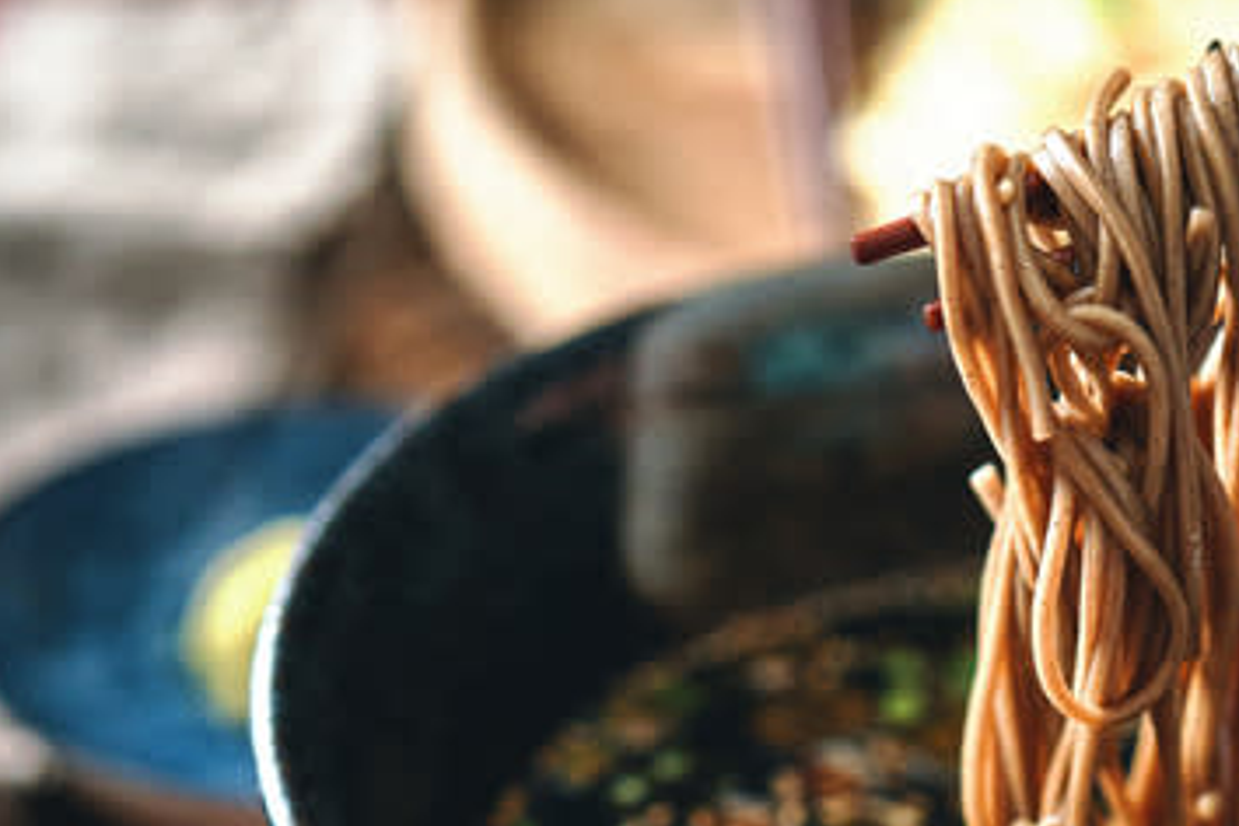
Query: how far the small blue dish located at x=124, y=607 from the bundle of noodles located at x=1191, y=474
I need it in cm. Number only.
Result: 19.5
